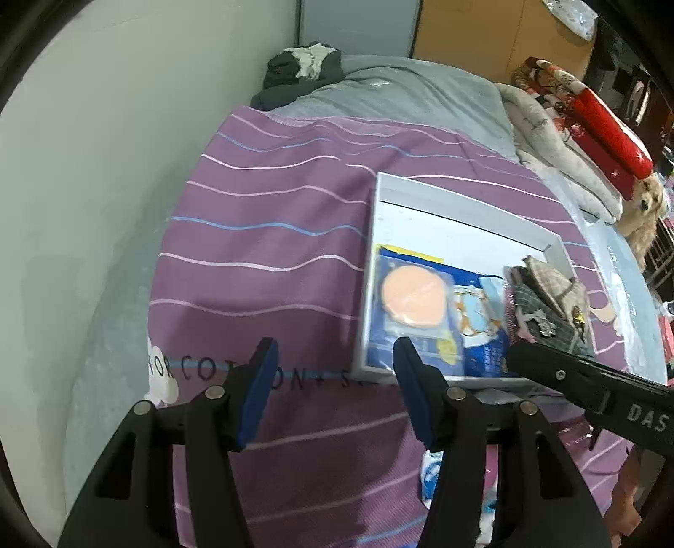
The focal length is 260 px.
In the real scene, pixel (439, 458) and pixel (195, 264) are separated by 9 inches, point to point.
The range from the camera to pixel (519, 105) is 21 inches.
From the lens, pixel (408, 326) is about 7 inches away.
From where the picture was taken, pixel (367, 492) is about 5 inches away.
